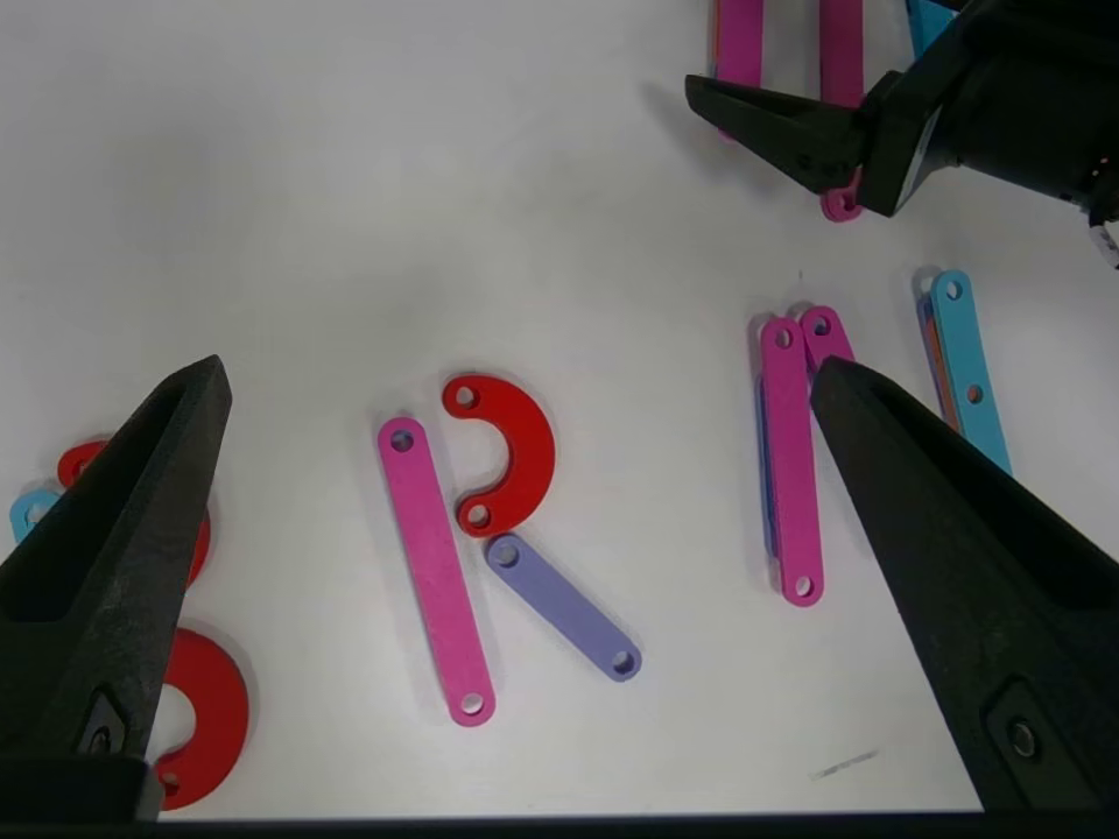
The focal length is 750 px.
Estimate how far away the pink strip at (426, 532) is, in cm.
31.1
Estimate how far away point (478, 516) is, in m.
0.32
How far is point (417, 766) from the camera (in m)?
0.32
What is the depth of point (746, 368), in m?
0.34
